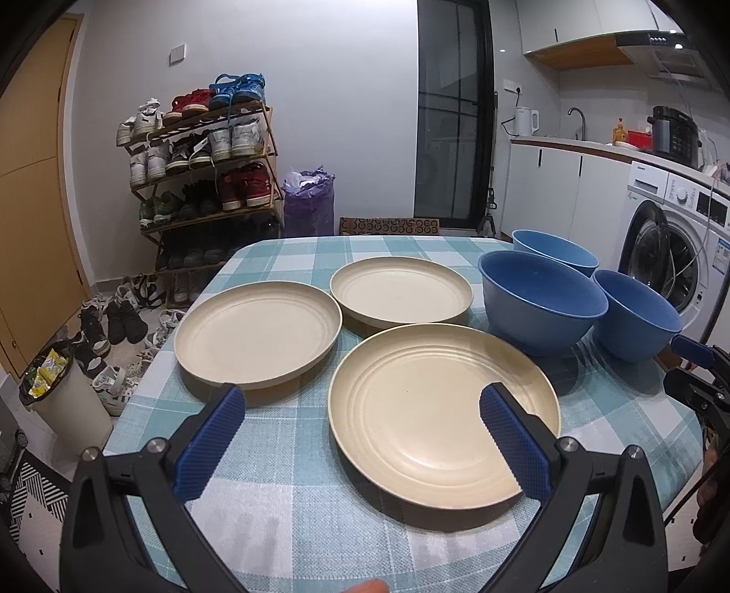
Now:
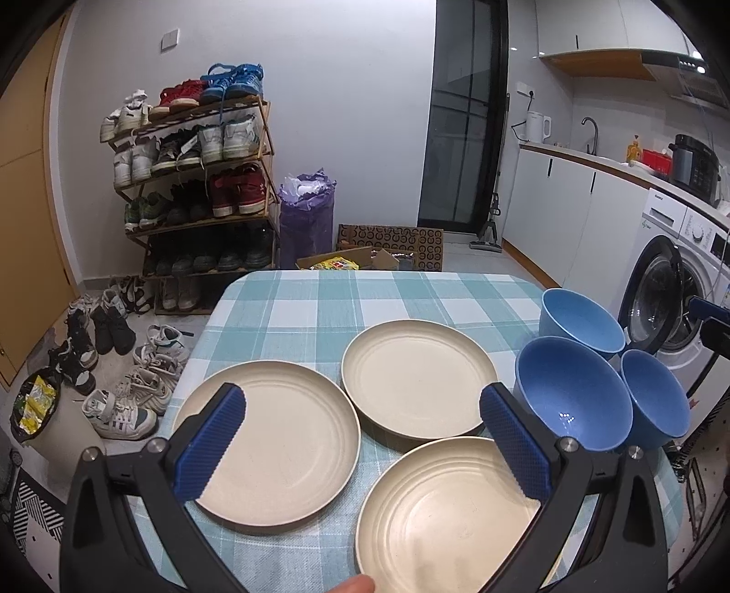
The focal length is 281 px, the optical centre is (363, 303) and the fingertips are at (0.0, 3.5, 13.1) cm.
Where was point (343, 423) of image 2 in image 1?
[329, 321]
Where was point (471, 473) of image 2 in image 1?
[449, 358]
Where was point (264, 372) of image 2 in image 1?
[258, 293]
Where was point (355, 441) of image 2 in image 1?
[336, 329]
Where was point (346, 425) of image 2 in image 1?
[332, 321]
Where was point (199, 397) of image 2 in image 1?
[200, 317]
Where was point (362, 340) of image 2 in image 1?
[349, 270]
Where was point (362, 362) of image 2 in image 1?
[350, 286]
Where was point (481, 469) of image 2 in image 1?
[459, 356]
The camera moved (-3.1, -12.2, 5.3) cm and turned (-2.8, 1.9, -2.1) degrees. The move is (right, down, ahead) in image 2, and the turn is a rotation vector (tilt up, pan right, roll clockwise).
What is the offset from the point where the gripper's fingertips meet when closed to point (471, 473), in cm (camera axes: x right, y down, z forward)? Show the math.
In image 1: (449, 358)
Lens distortion: too large to triangulate
Estimated depth ≈ 22.6 cm
Right of the camera ≈ 10.8 cm
Down from the camera ≈ 16.9 cm
From the fingertips = (right, down, depth) − fingertips = (10.8, 16.9, 22.6) − (0.0, 3.5, 13.1) = (10.8, 13.4, 9.5) cm
Is that point where the fingertips would close? no
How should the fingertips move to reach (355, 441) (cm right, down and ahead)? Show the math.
In image 1: (336, 329)
Lens distortion: too large to triangulate
Estimated depth ≈ 24.6 cm
Right of the camera ≈ -0.8 cm
Down from the camera ≈ 13.3 cm
From the fingertips = (right, down, depth) − fingertips = (-0.8, 13.3, 24.6) − (0.0, 3.5, 13.1) = (-0.8, 9.8, 11.5) cm
Is that point where the fingertips would close? no
